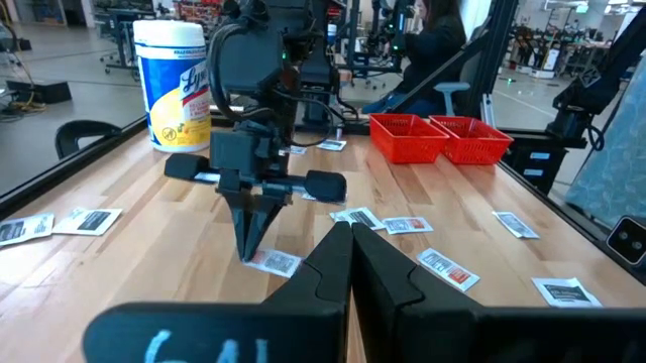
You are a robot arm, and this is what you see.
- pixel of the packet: <273, 263>
